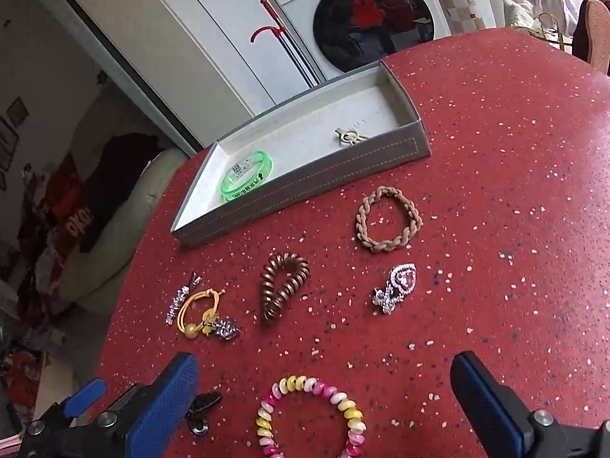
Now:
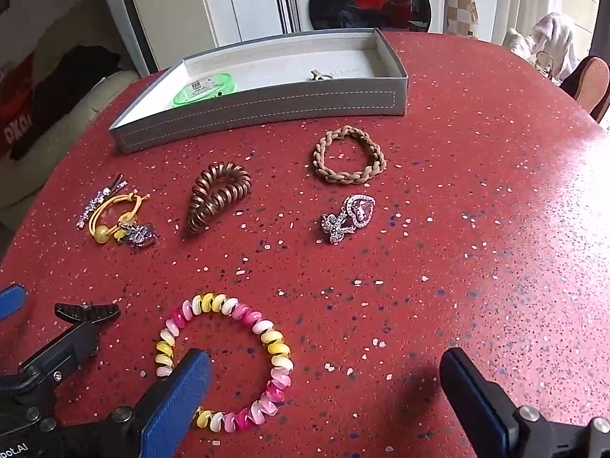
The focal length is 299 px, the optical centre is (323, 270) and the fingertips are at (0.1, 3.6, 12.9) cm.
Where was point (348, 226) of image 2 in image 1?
[396, 296]
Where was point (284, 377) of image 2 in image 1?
[358, 436]
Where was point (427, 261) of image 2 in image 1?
[470, 313]
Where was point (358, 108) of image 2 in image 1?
[386, 162]
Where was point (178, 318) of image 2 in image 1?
[270, 398]
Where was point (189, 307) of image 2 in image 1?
[277, 388]
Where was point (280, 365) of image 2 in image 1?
[355, 427]
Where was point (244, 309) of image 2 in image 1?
[322, 385]
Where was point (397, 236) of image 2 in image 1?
[441, 294]
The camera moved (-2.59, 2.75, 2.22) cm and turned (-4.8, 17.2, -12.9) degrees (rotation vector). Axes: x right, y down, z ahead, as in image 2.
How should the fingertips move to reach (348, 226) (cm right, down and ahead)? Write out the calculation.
In image 1: (396, 296)
Lens distortion: small
With the camera's turn undone = (396, 296) rotated by (4.8, -17.2, 12.9) degrees = (301, 276)
Parallax in y = 276 - 226 = 50 px
Pixels from centre = 276 - 270 = 6 px
Depth = (focal length * move down - pixels from centre * move ahead) / parallax = (299 * 2.75 - 6 * 2.22) / 50 = (822.25 - 13.32) / 50 = 808.93 / 50 = 16.2 cm
Right of the camera = (x - centre x) * depth / focal length = (348 - 323) * 16.2 / 299 = 1.4 cm
Down from the camera = (y - centre y) * depth / focal length = (226 - 270) * 16.2 / 299 = -2.4 cm
From the fingertips = (right, down, depth) - fingertips = (1.4, -2.4, 16.2) - (0.1, 3.6, 12.9) = (1.3, -6.0, 3.3) cm
Would closing now pinch that exact spot? no
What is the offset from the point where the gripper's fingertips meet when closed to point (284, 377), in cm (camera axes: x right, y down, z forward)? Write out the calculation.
In image 1: (358, 436)
Lens distortion: noticeable, but triangulation still works here
With the camera's turn undone = (358, 436) rotated by (4.8, -17.2, 12.9) degrees = (234, 402)
Parallax in x = 234 - 284 = -50 px
Pixels from centre = 234 - 323 = -89 px
Depth = (focal length * move right - pixels from centre * move ahead) / parallax = (299 * (-2.59) - (-89) * 2.22) / (-50) = (-774.41 - (-197.58)) / (-50) = -576.83 / (-50) = 11.5 cm
Right of the camera ~ -1.6 cm
Down from the camera ~ 4.3 cm
From the fingertips = (right, down, depth) - fingertips = (-1.6, 4.3, 11.5) - (0.1, 3.6, 12.9) = (-1.7, 0.7, -1.4) cm
Would closing now pinch that exact spot? yes
